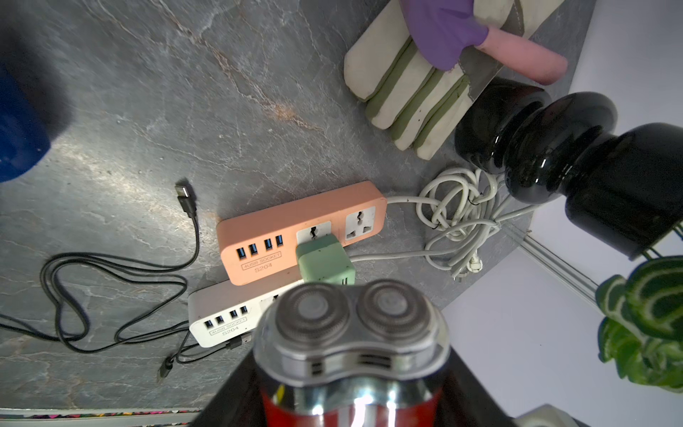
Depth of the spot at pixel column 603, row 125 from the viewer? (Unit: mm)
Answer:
199 millimeters
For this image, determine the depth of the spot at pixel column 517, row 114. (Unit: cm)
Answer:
23.1 centimeters
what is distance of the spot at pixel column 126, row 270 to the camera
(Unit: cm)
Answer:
18.9 centimeters
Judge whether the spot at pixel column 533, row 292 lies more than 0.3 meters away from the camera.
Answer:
yep
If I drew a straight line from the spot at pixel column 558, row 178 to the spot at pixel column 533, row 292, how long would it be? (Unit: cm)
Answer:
60.2 centimeters
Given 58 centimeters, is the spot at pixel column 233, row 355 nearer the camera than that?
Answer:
yep
